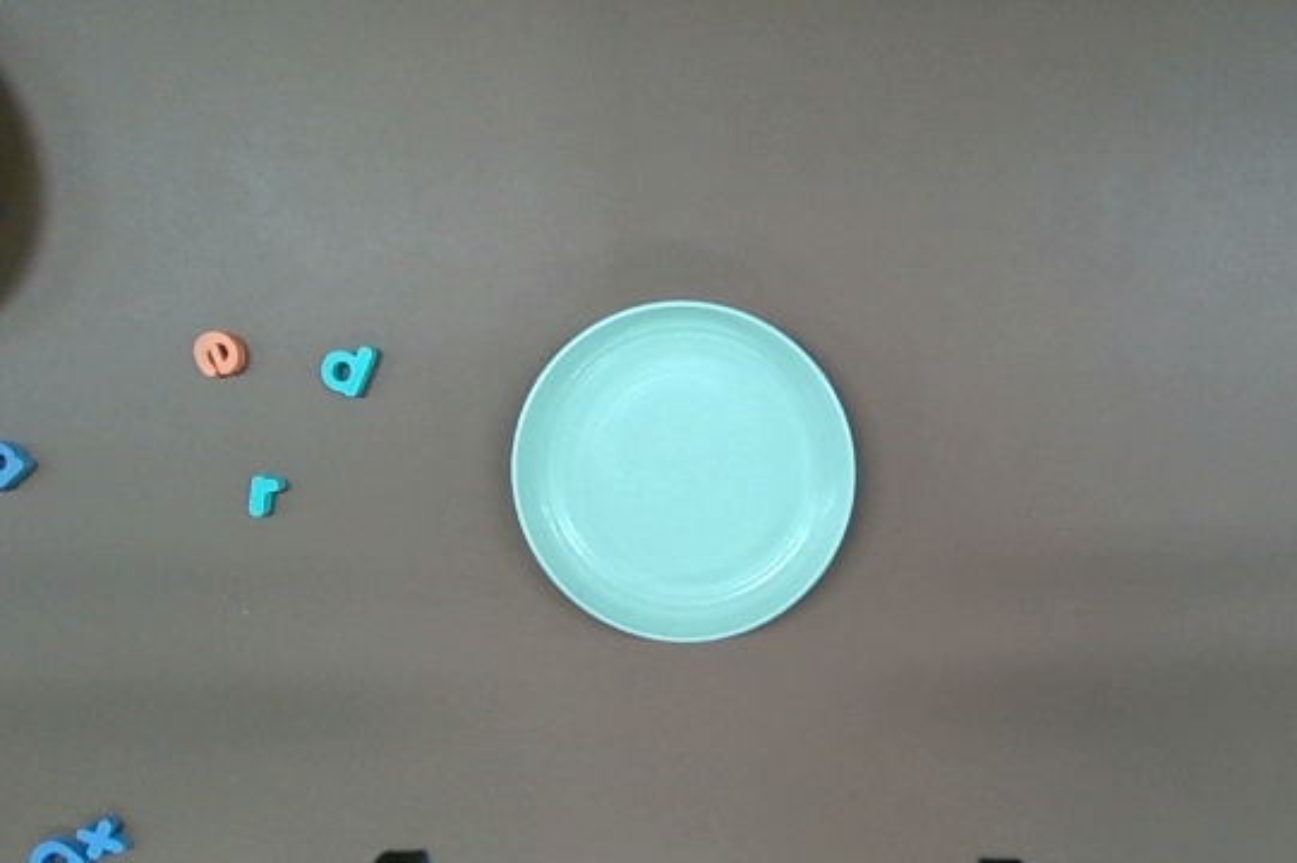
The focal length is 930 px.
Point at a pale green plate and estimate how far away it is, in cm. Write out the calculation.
Pixel: (684, 471)
Edge pixels: (561, 349), (805, 593)
Size in the image = sqrt((805 - 561)^2 + (593 - 349)^2) = 345 px
Actual size ≈ 19.9 cm
Distance from the camera = focal length * actual size / size in the image = 930 * 19.9 / 345 = 53.6 cm
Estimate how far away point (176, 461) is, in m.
0.557
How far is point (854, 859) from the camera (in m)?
0.611
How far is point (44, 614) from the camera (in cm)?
57.4
